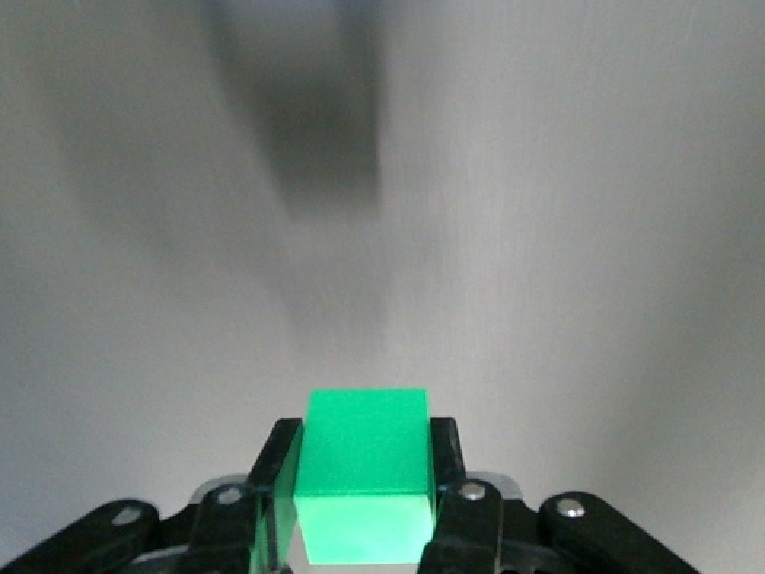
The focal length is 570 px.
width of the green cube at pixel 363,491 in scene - 3.2 centimetres
